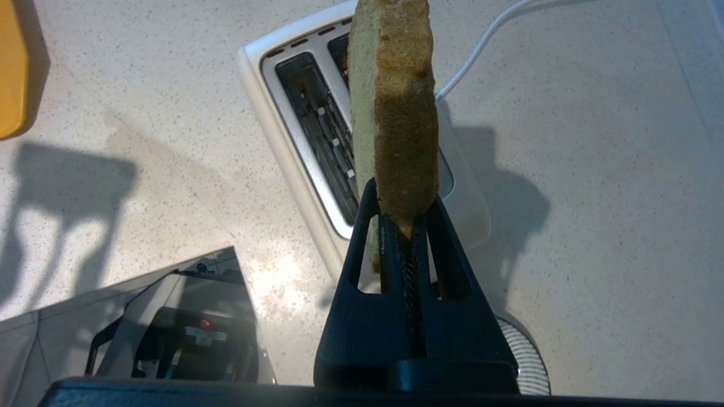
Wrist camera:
Input: Which is closest to the camera between the toaster near <316, 130> and pixel <472, 165>?
Output: the toaster near <316, 130>
Input: Between pixel <55, 329> and pixel <173, 59>, which is at greater depth?
Output: pixel <55, 329>
Input: what depth is pixel <199, 295> at
In mm, please.
Output: ~987 mm
Input: Using depth, how far is pixel <472, 165> from the toaster near <316, 130>, in mm?
Output: ~239 mm
Input: What is the depth value of pixel <575, 109>, in mm?
Output: ~450 mm
